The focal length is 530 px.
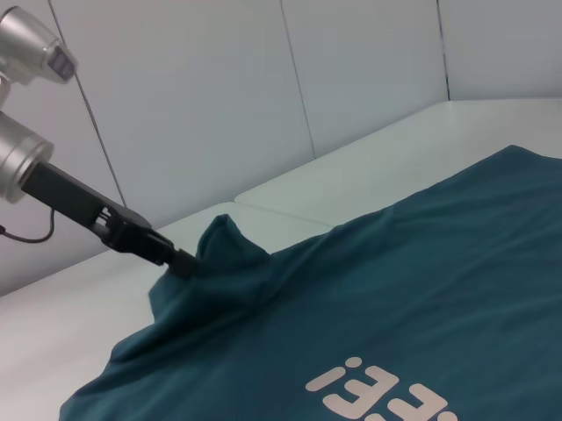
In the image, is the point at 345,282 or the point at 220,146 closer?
the point at 345,282

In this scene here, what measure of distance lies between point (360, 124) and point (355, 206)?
419 mm

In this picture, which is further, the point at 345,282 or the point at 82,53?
the point at 82,53

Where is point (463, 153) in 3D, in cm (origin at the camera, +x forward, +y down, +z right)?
(84.7, -9.2, 28.0)

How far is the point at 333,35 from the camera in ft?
3.454

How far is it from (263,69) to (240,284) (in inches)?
22.11

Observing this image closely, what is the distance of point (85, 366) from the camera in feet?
1.735

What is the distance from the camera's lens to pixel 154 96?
2.925 ft

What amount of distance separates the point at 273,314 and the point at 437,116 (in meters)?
0.765

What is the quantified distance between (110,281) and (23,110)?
0.295m

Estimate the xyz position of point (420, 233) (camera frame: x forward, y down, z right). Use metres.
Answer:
(0.610, 0.025, 0.153)

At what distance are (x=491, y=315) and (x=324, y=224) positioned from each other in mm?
312

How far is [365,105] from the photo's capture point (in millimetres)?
1128

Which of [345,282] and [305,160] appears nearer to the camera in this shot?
[345,282]

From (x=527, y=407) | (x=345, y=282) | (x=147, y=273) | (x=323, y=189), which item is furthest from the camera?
(x=323, y=189)

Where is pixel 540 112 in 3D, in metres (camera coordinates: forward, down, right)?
(0.956, -0.177, 0.452)

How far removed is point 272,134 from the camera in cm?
102.5

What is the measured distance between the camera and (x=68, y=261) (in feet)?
2.847

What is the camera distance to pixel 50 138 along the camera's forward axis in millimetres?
821

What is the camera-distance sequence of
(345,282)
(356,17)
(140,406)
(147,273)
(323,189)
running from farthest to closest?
1. (356,17)
2. (323,189)
3. (147,273)
4. (345,282)
5. (140,406)

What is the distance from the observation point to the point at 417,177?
800mm

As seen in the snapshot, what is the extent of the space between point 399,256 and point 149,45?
557 mm

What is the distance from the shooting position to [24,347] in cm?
60.3
